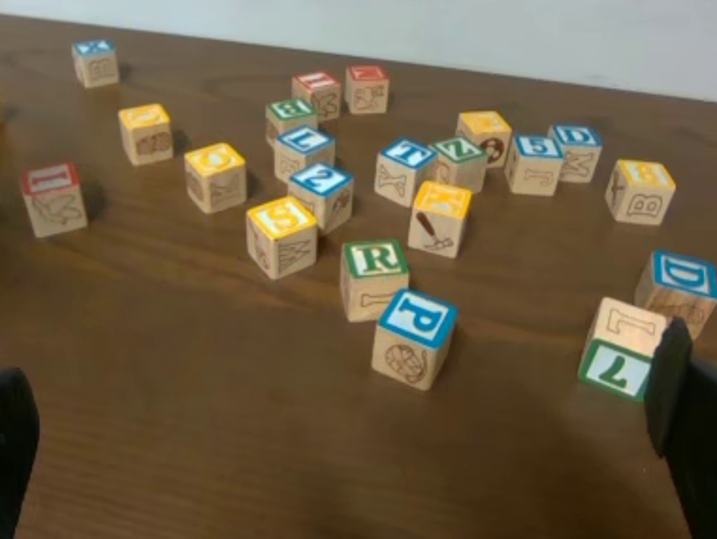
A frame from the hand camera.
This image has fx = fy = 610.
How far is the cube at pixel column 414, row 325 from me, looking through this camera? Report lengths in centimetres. 27.7 cm
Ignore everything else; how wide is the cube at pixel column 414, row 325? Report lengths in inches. 1.3 in
